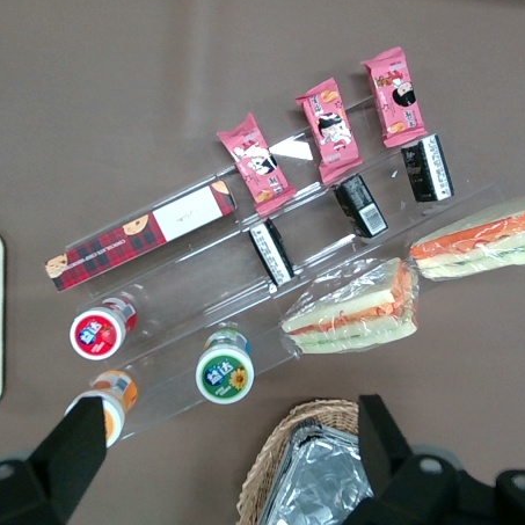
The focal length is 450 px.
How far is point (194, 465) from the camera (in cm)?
66.7
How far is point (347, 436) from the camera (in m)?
0.608
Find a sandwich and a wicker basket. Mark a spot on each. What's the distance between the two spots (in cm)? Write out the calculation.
Sandwich: pixel (515, 232), depth ~ 42.9 cm
Wicker basket: pixel (340, 414), depth ~ 62.3 cm
Difference across the image ~ 28.3 cm
Depth difference = 62.3 - 42.9 = 19.4 cm
Straight-line distance = sqrt(difference across the image**2 + depth difference**2) = sqrt(28.3**2 + 19.4**2) = 34.3 cm
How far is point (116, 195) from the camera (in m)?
0.637
